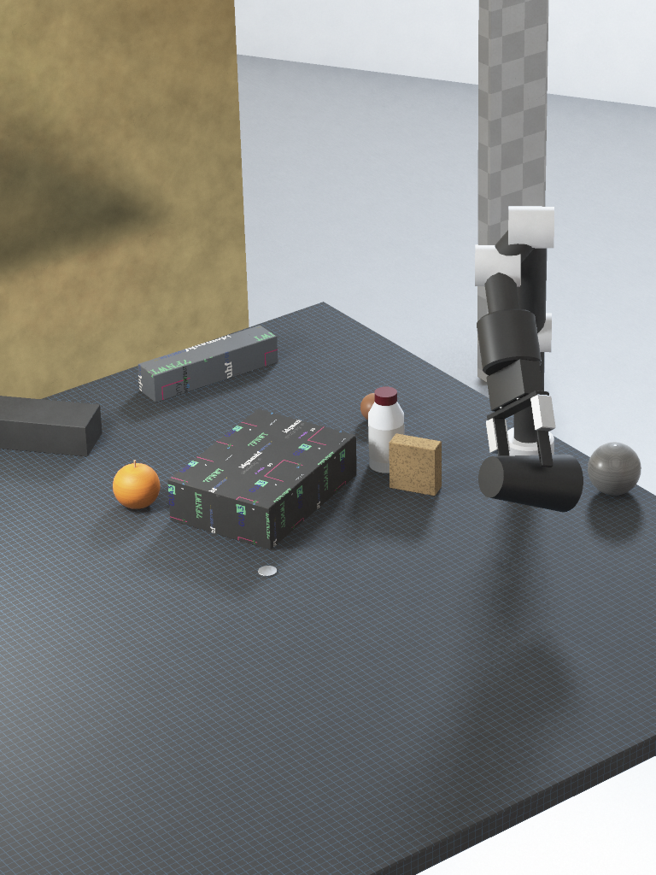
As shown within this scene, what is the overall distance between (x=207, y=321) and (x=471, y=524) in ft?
2.921

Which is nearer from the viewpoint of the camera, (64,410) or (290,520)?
(290,520)

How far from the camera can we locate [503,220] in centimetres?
514.0

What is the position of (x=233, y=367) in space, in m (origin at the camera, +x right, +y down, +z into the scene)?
(-0.135, -0.099, 3.665)

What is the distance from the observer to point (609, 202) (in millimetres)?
6087

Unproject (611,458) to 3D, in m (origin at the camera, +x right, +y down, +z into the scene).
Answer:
(0.365, 0.027, 3.315)

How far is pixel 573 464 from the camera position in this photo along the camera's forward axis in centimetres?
312.6

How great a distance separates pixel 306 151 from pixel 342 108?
297 millimetres

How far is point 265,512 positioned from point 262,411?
0.831 ft

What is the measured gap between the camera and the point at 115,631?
10.181 ft

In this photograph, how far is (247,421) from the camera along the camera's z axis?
3.427 m

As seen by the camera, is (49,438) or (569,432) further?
(569,432)

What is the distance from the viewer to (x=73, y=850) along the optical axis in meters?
2.736

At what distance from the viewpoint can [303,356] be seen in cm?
372.2

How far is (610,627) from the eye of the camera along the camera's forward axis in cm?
308.4

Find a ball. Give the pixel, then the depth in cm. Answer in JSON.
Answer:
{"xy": [614, 468], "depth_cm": 331.2}

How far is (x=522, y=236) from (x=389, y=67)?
12.318 feet

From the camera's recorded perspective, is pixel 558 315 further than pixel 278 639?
Yes
